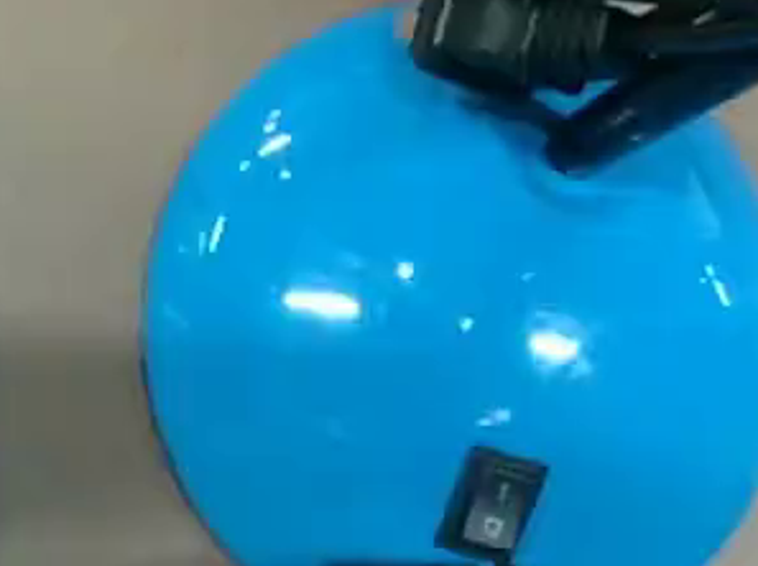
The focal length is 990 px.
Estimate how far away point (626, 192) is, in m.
0.212
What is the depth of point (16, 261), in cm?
18.6
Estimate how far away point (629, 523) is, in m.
0.208
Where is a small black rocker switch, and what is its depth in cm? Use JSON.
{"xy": [491, 508], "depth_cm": 17.2}
